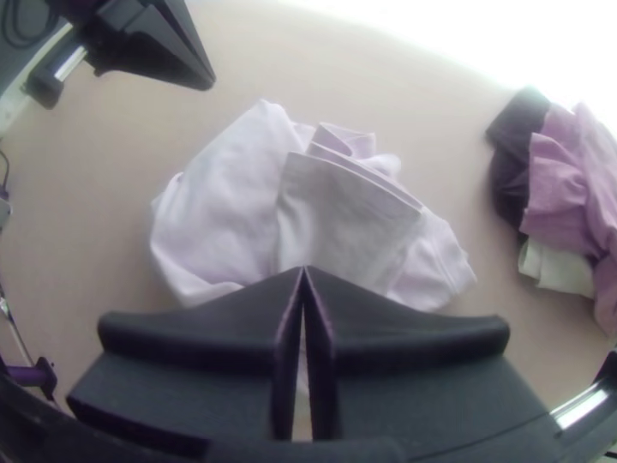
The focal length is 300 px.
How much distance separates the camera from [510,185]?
254 millimetres

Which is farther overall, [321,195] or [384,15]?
[384,15]

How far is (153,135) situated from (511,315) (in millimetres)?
473

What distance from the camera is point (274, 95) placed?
0.339 m

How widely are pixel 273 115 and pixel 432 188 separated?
0.579ft

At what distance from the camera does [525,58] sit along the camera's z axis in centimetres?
33.9

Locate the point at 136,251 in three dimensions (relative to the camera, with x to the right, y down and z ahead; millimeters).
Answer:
(-192, 27, 291)

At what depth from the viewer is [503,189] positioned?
0.256 m

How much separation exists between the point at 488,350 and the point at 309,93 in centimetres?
35.1

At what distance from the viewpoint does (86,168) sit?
334mm

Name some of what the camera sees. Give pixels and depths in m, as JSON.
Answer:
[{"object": "shirt", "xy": [237, 207], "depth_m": 0.209}]

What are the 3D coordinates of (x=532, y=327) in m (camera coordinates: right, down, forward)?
(0.233, 0.110, 0.231)

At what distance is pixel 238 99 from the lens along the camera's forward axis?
342 mm

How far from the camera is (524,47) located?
341mm

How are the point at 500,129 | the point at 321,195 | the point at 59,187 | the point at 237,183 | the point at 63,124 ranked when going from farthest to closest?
the point at 63,124 > the point at 59,187 > the point at 500,129 > the point at 237,183 > the point at 321,195

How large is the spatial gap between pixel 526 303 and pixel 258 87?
1.345ft

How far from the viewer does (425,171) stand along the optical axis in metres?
0.293

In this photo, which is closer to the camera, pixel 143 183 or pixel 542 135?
pixel 542 135
